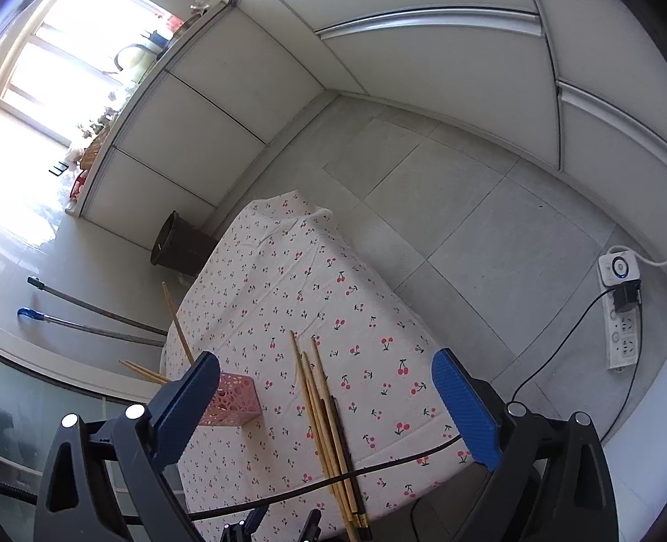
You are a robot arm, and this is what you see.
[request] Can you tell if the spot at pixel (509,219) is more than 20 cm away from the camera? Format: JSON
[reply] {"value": true}
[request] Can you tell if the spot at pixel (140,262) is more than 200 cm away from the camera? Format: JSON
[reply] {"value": false}
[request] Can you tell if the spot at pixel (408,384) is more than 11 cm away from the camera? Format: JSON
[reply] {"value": true}
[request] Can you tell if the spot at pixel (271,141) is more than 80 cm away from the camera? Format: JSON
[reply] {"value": true}
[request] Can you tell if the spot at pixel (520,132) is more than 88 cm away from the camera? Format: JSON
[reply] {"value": false}
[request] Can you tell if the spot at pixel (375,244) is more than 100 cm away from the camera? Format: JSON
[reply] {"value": false}
